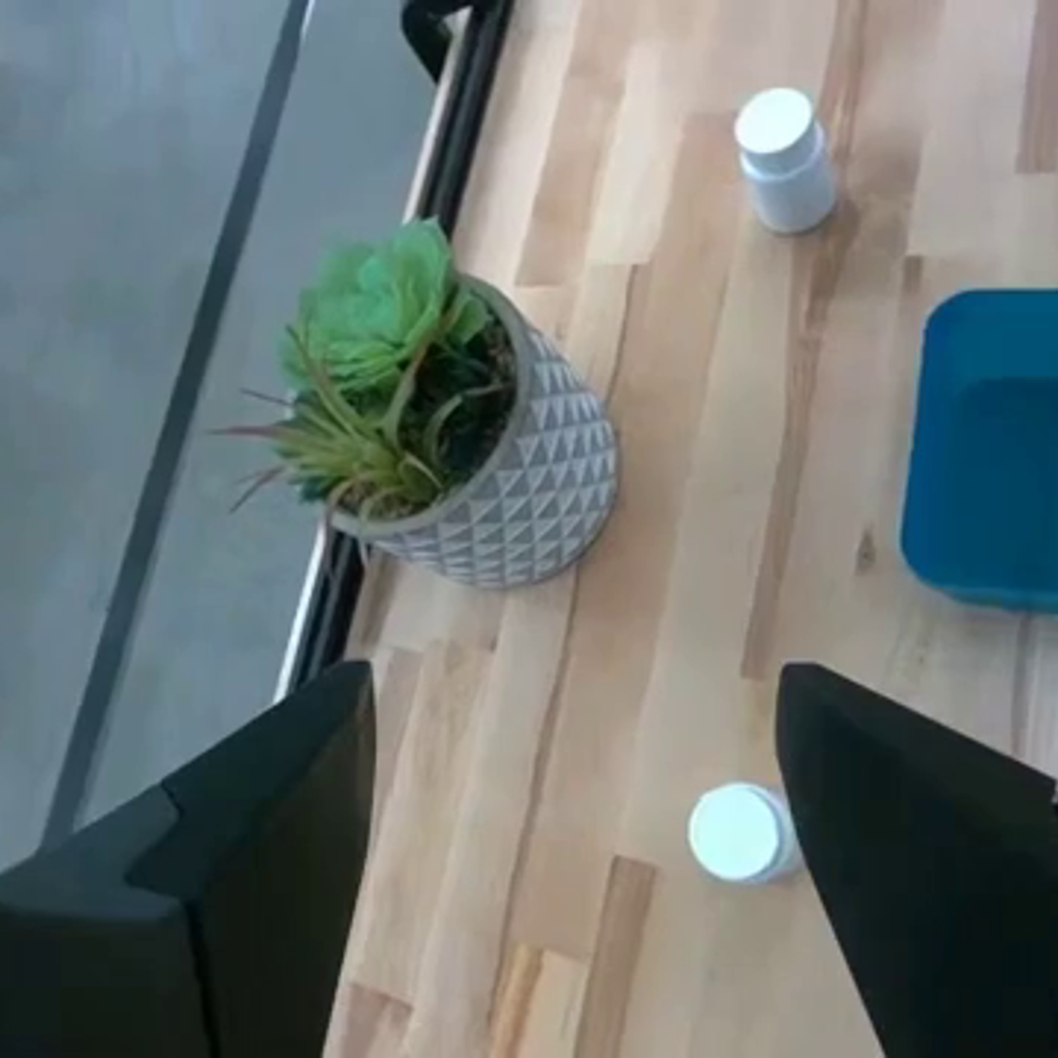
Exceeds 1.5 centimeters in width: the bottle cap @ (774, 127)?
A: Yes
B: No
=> A
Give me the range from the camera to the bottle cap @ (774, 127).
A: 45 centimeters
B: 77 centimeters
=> A
